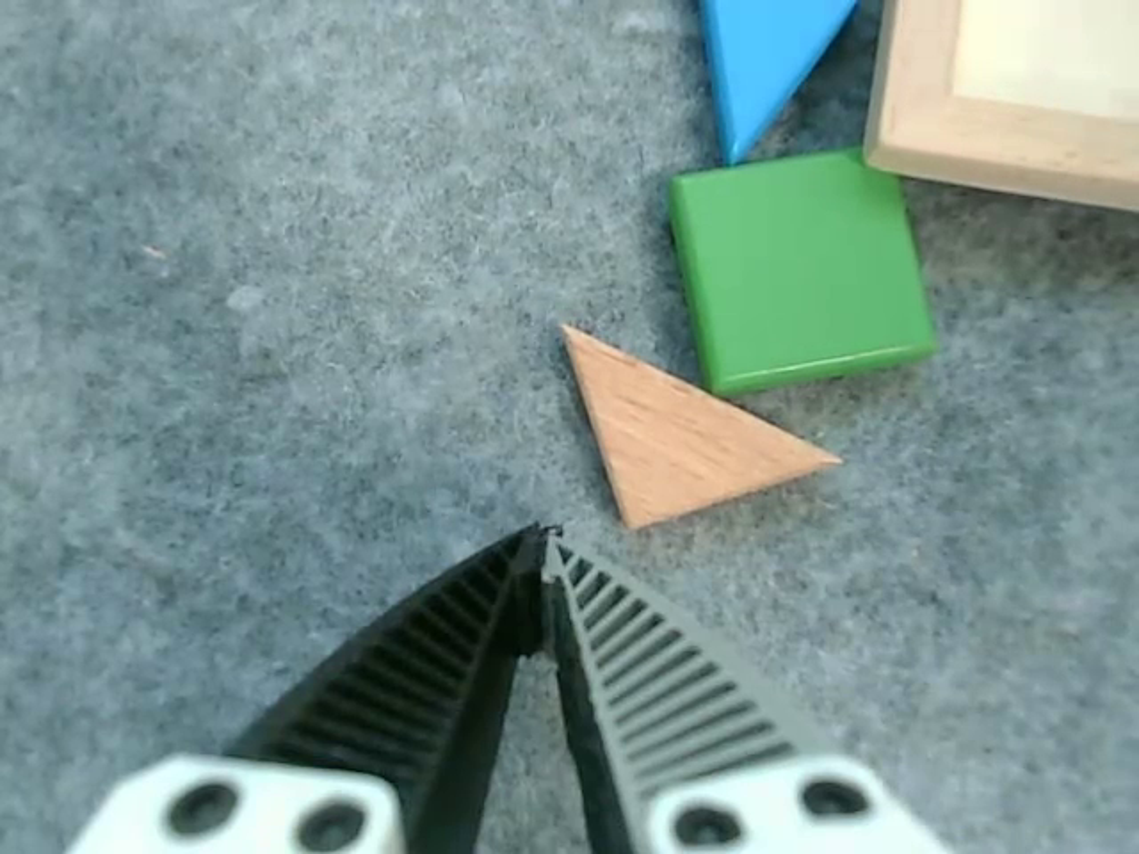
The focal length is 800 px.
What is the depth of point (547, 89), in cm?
13.9
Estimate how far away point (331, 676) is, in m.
0.09
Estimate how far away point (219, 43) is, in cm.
14.4
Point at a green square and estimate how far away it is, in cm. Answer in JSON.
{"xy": [803, 267], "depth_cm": 12.6}
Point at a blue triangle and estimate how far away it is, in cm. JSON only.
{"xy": [757, 54], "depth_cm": 12.9}
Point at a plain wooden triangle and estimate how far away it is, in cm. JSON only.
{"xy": [677, 438], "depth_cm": 12.6}
